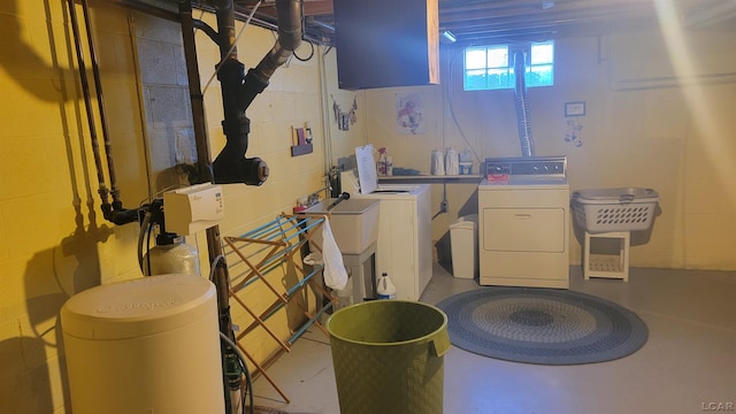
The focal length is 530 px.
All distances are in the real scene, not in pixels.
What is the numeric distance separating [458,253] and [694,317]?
179 centimetres

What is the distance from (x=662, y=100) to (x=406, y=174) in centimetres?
230

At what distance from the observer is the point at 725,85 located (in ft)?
14.3

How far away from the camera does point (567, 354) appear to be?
3.15 m

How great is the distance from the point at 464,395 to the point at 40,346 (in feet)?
6.48

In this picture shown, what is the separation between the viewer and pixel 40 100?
1732 millimetres

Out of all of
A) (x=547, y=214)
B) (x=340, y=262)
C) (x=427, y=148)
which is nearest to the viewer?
(x=340, y=262)

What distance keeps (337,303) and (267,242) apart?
109 centimetres

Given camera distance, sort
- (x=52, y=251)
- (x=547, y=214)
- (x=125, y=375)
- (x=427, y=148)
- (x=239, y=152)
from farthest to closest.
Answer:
(x=427, y=148) > (x=547, y=214) > (x=239, y=152) > (x=52, y=251) > (x=125, y=375)

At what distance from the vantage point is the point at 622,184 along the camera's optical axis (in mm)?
4715

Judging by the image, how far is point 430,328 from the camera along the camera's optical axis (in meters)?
2.17

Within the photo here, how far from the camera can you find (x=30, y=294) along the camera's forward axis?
66.7 inches

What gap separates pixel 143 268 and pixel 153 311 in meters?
0.56

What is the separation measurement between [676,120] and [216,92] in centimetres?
386

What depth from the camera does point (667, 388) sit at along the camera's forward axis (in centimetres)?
274

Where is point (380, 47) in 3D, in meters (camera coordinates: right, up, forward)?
(0.06, 0.75, 2.50)

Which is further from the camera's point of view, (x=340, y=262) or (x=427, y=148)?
(x=427, y=148)

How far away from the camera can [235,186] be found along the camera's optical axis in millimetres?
2896

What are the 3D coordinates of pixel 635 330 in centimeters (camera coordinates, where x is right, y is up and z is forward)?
(173, -80, 343)

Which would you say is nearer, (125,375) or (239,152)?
(125,375)

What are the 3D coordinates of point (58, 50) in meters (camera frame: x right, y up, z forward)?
(-1.06, 0.54, 1.80)

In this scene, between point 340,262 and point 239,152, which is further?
point 340,262

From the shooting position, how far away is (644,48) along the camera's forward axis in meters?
4.50
